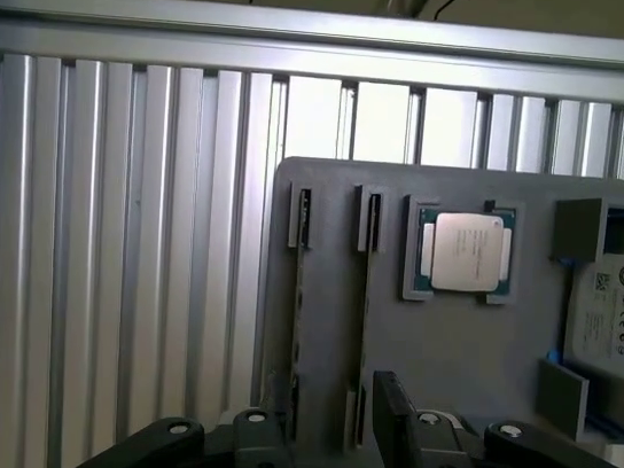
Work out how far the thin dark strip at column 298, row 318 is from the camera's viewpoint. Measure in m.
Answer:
About 0.252 meters.
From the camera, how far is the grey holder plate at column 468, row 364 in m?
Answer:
About 0.262 meters.
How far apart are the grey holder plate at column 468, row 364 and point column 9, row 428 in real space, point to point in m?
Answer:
About 0.272 meters.
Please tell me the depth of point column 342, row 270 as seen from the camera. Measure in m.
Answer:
About 0.257 meters.
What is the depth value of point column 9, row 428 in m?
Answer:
About 0.251 meters.
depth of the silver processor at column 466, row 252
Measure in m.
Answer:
About 0.248 meters.
